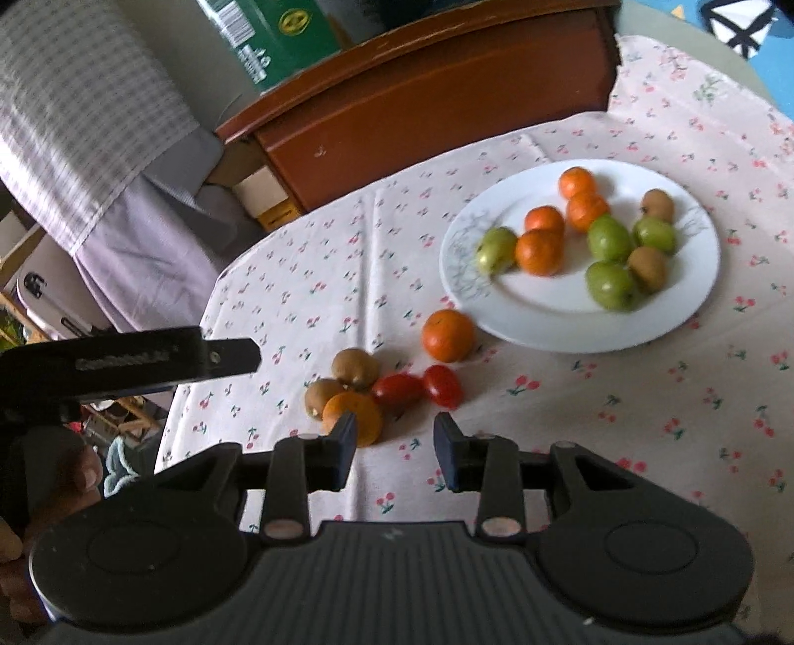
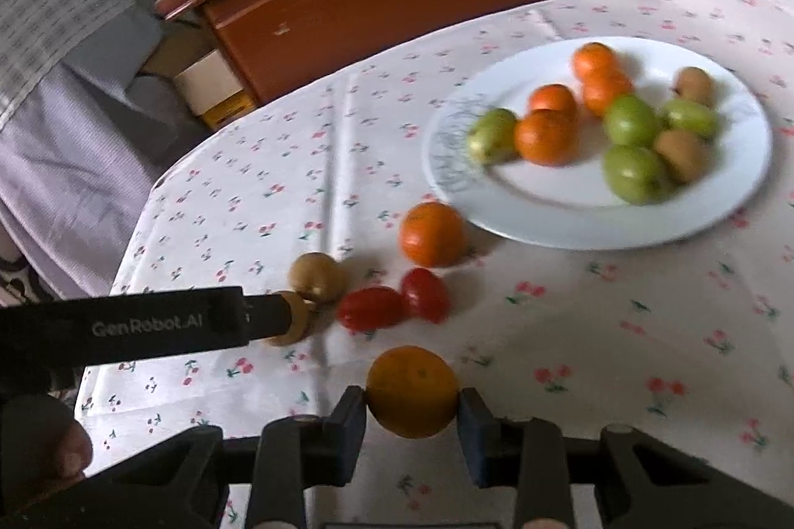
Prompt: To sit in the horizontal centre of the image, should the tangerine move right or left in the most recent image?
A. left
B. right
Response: A

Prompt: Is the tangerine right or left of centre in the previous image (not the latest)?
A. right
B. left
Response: A

